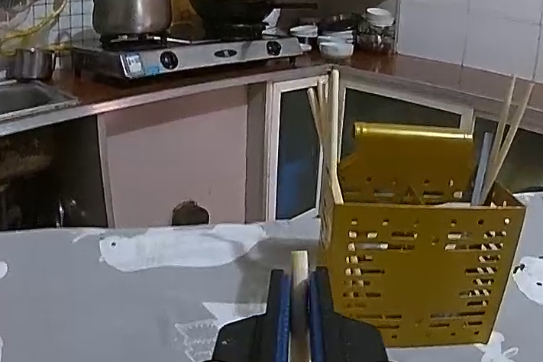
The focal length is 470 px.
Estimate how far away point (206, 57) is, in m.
1.34
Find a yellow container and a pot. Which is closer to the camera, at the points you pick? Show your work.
Yellow container: at (421, 266), depth ≈ 34.3 cm
Pot: at (129, 7), depth ≈ 123.3 cm
Compare the depths: 34.3 < 123.3
Answer: yellow container
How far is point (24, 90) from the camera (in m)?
1.15
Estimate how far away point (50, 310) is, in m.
0.37
